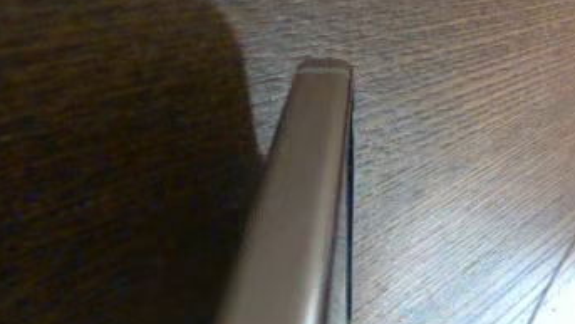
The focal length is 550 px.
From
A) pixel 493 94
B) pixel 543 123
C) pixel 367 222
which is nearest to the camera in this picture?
pixel 367 222

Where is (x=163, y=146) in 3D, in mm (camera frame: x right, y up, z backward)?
(-17, 2, -79)

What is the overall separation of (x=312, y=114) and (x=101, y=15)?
2.9cm

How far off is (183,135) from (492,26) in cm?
8.5

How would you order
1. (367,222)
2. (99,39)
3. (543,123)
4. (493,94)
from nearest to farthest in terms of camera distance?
1. (99,39)
2. (367,222)
3. (493,94)
4. (543,123)

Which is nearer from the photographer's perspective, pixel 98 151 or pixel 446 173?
pixel 98 151

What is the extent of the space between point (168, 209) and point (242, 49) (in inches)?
1.02

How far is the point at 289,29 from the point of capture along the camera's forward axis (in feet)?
0.288

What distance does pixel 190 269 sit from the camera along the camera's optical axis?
0.289 feet

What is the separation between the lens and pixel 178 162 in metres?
0.081

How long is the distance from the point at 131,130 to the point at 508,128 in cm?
11.3

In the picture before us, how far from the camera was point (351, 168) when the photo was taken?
0.104 meters

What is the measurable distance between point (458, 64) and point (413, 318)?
0.069m

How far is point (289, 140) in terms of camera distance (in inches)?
2.88

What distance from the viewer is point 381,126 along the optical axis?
111 millimetres

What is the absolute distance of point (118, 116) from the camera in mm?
73

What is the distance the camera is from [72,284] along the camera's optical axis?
76mm

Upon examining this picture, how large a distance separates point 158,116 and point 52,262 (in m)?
0.023

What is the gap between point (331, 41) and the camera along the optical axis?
0.095 meters

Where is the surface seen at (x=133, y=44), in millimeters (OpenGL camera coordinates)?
(-19, 15, -72)

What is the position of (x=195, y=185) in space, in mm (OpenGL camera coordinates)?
(-14, -4, -84)

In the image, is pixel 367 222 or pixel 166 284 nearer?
pixel 166 284
